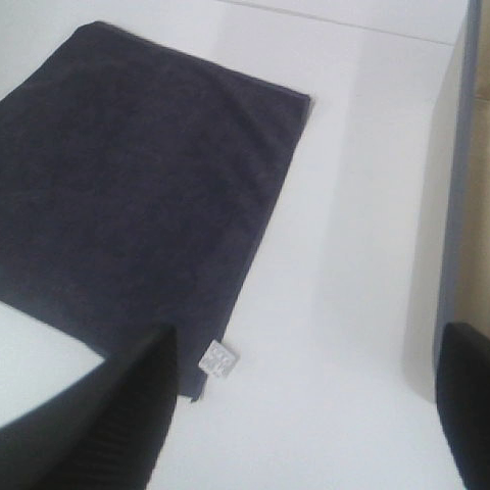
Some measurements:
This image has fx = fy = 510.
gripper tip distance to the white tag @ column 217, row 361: 37.6 cm
